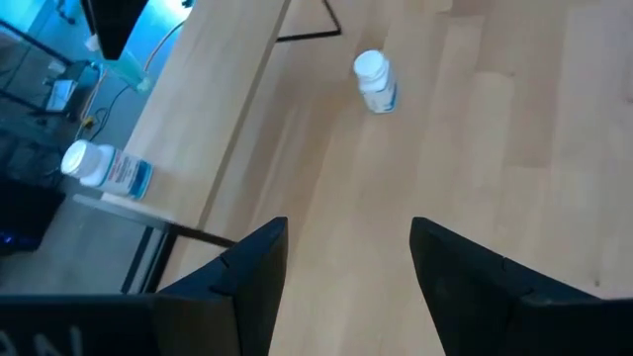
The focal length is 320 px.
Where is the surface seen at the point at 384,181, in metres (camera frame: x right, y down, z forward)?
(0.087, 0.001, 0.431)

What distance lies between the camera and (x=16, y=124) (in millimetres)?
2663

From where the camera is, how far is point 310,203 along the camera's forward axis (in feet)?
1.539

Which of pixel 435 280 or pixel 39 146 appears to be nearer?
pixel 435 280

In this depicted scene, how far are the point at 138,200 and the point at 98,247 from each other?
209.9cm

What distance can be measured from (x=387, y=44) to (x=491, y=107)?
19.7cm

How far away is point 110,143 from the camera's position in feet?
8.207

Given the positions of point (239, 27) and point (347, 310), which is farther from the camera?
point (239, 27)

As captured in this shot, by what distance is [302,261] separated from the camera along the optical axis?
1.448 feet

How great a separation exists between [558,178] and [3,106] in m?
3.997

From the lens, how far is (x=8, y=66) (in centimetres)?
315.1

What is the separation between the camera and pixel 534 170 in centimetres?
35.6

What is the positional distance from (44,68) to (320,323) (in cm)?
432.5

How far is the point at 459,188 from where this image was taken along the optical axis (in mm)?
385

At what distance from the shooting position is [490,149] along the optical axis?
0.385 metres

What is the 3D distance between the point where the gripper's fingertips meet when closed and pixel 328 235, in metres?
0.333

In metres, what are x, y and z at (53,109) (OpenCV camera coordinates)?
(-2.478, -0.669, 2.950)

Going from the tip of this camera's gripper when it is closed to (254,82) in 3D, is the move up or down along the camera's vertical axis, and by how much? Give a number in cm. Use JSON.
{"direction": "up", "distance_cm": 14.1}

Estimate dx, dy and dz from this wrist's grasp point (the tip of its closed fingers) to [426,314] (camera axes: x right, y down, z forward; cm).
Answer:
(10.9, 13.0, 24.3)

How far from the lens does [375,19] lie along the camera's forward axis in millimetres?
542

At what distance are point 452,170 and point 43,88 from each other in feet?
13.721

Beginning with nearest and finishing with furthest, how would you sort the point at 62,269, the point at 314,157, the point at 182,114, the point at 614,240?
the point at 614,240
the point at 182,114
the point at 314,157
the point at 62,269

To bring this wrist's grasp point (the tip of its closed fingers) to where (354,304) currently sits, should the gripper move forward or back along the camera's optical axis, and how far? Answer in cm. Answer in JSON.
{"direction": "forward", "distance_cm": 28.1}

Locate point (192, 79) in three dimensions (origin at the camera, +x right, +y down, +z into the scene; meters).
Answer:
(-0.179, -0.143, 0.448)

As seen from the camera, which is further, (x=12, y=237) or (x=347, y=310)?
(x=12, y=237)

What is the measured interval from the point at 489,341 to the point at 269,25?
437 mm

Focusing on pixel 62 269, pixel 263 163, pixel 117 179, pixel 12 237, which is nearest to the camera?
pixel 117 179
